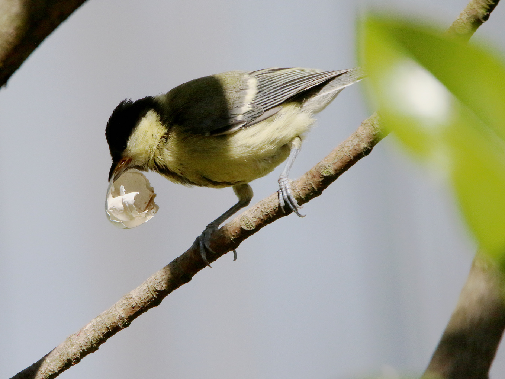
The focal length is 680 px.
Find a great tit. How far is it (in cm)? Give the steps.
Location: (225, 131)
Opposite edges: (113, 160), (360, 77)
Size in pixels = √((360 - 113)² + (160 - 77)²) = 261 px
True size ≈ 12.0 cm
Depth = focal length × true size / size in pixels = 680 × 12.0 / 261 = 31.3 cm
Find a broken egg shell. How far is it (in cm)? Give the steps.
Location: (130, 200)
Opposite edges: (123, 228), (137, 171)
Size in pixels = √((137 - 123)² + (228 - 171)²) = 59 px
True size ≈ 2.5 cm
Depth = focal length × true size / size in pixels = 680 × 2.5 / 59 = 28.8 cm
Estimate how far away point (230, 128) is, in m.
0.307
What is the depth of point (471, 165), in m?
0.121
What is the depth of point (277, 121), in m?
0.310
